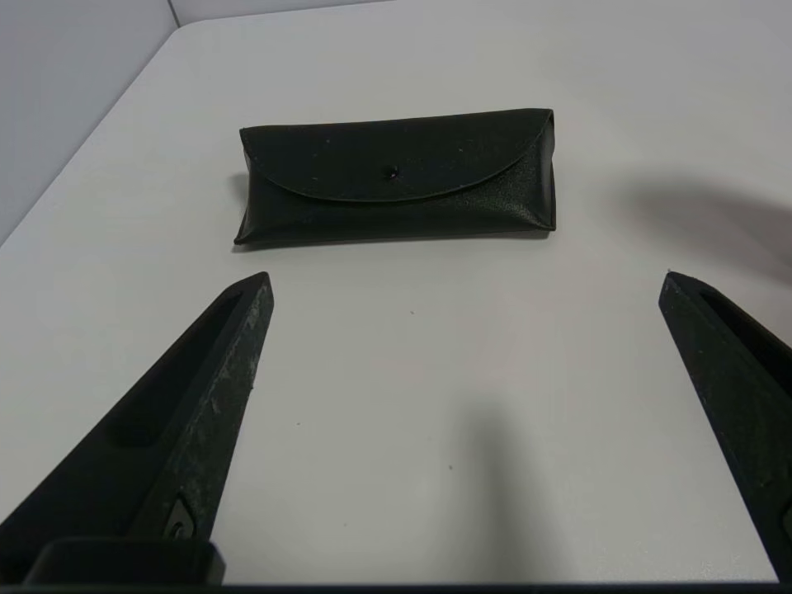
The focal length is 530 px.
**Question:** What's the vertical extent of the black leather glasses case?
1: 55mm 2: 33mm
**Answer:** 2: 33mm

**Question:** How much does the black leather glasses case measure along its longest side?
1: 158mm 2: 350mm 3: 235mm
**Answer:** 1: 158mm

